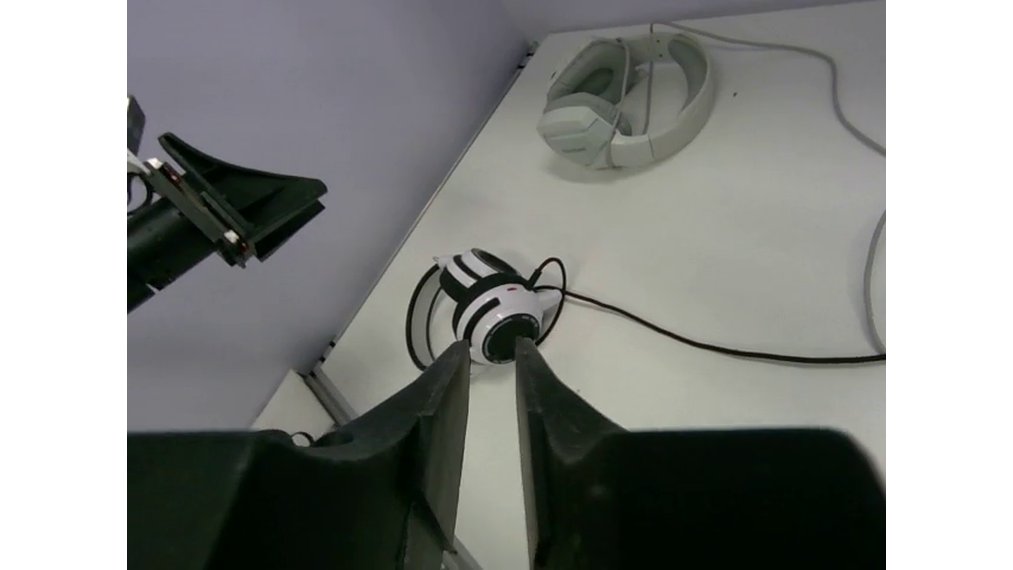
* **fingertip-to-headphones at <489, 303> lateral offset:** Left 0.5 inches
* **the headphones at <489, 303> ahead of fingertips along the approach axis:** 8.1 inches
